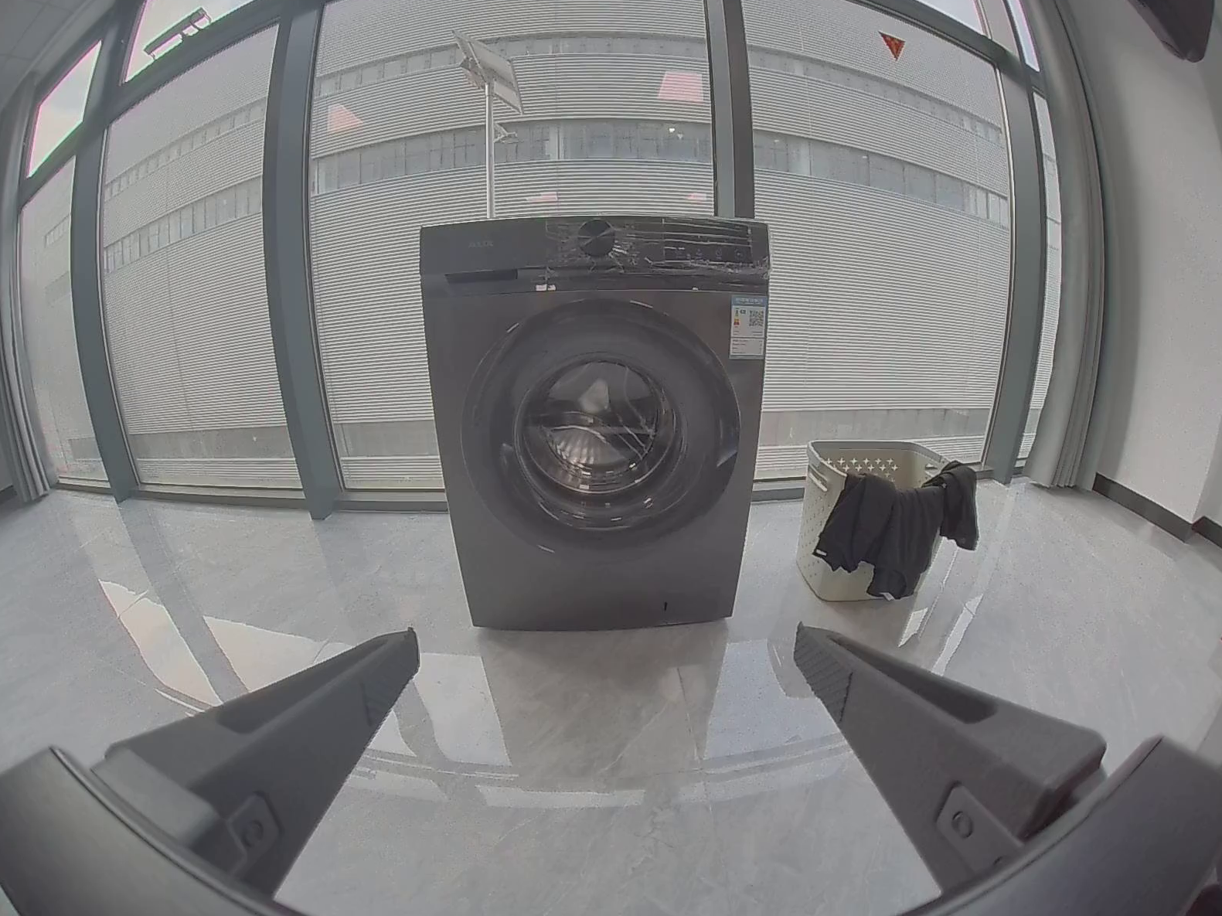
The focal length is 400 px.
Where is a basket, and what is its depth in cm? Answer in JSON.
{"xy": [904, 464], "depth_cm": 96.1}
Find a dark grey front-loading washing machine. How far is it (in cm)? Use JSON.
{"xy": [595, 349], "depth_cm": 64.9}
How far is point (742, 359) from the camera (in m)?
0.658
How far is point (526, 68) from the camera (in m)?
0.995
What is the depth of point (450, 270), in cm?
58.9
